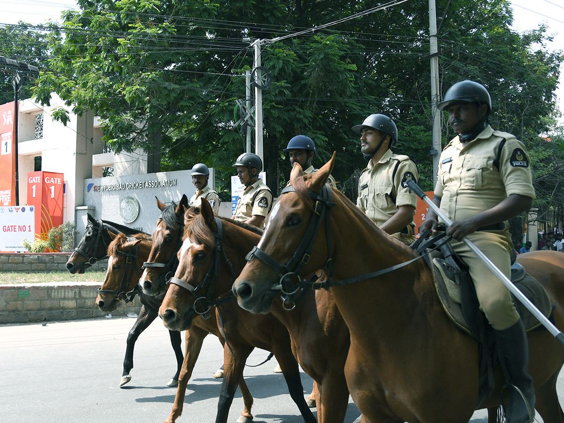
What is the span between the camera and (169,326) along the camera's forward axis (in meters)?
3.83

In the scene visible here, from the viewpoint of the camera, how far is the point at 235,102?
1678cm

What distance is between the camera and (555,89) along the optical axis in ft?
71.5

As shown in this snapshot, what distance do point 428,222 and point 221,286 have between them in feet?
6.10

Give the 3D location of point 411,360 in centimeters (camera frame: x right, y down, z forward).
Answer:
(74, 85, 275)

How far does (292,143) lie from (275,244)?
334cm

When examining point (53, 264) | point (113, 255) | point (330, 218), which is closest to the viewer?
point (330, 218)

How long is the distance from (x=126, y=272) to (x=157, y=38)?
492 inches

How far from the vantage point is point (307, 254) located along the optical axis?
2.52 metres

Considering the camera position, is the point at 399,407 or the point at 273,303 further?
the point at 273,303

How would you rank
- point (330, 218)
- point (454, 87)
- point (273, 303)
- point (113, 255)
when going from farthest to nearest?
point (113, 255) > point (273, 303) > point (454, 87) > point (330, 218)

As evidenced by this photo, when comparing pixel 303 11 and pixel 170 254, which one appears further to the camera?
pixel 303 11

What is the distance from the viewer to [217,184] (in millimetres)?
24188

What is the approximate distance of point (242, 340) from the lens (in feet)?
15.6

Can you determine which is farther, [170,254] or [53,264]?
[53,264]

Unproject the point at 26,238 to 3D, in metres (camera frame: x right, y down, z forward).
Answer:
(-11.79, 1.25, 22.16)

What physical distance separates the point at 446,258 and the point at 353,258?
2.62 ft

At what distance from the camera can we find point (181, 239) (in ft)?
16.7

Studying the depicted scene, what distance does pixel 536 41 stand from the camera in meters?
24.1

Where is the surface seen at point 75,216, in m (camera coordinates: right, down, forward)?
(-10.12, 0.26, 23.56)

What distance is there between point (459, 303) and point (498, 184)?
32.7 inches

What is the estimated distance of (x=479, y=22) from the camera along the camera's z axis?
22406mm

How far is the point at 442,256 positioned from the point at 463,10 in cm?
2226
